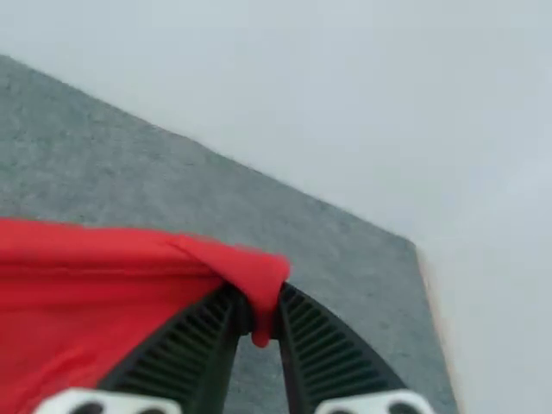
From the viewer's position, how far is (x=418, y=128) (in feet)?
1.597

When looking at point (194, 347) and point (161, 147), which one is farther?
point (161, 147)

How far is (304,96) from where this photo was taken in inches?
18.22

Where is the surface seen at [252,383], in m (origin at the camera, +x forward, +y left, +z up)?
(0.347, 0.029, -0.156)

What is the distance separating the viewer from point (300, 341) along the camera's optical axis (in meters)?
0.095

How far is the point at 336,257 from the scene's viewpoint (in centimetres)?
49.9

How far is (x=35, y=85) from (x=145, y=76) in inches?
4.45

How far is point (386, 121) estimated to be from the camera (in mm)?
482

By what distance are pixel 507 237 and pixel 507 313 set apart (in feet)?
0.306

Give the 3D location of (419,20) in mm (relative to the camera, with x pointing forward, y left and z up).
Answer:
(381, -132, 183)

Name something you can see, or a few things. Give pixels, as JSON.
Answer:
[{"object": "red shirt", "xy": [104, 259]}]

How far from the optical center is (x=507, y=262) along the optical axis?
0.479 m

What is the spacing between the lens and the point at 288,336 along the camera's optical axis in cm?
9.8

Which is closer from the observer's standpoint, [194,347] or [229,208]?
[194,347]

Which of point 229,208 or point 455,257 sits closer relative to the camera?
point 229,208

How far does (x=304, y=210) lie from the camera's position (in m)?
0.514

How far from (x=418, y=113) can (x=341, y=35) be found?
0.137m

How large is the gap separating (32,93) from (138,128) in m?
0.101
